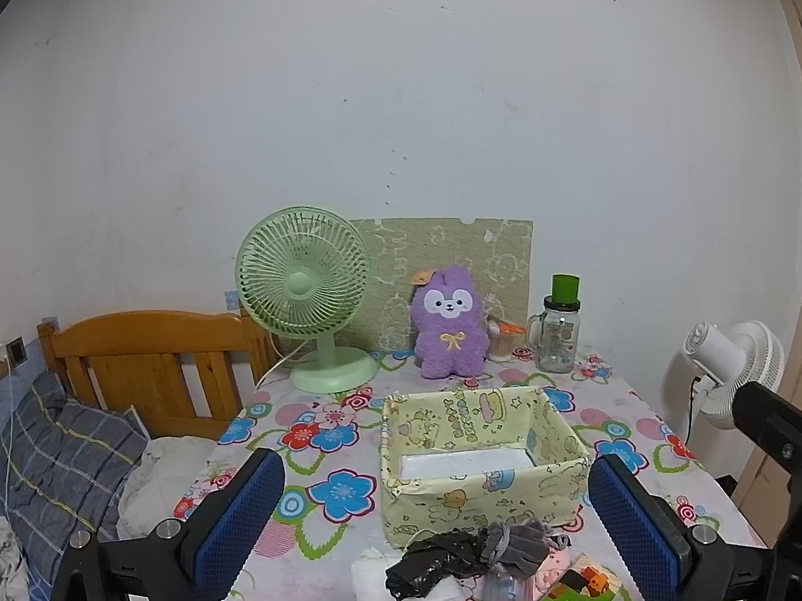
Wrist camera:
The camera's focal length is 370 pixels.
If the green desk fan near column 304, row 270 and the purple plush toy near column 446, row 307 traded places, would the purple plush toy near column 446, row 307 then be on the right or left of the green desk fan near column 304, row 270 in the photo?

left

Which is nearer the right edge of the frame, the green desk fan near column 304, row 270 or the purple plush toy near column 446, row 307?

the purple plush toy

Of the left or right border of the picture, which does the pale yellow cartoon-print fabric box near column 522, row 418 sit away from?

left

